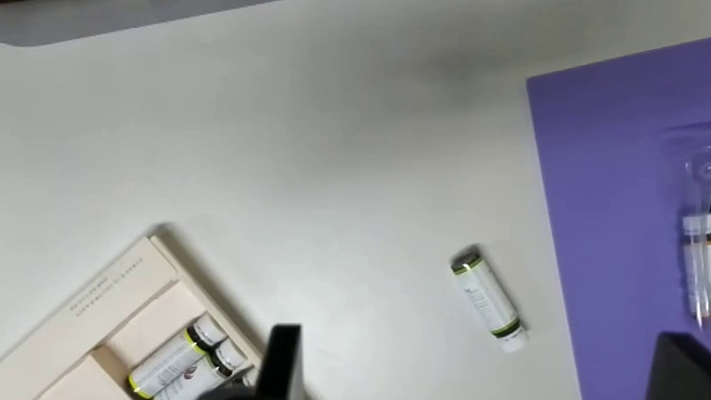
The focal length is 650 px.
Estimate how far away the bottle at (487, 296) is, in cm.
51.1
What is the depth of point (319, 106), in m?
0.472
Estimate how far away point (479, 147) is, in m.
0.481
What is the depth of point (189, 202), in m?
0.477
